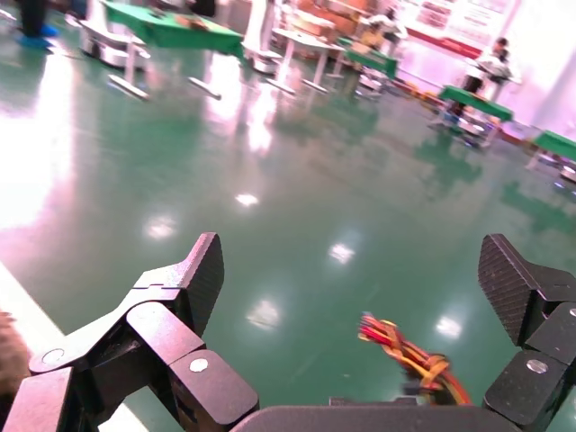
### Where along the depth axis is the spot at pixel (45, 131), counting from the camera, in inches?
About 104.9 in

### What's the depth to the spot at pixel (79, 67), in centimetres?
About 376.5 cm

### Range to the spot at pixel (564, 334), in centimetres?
About 8.3 cm

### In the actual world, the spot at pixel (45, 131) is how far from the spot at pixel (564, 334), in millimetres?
About 3097 mm

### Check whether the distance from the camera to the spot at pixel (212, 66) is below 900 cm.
Yep

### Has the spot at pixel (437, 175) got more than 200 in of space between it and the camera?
Nope

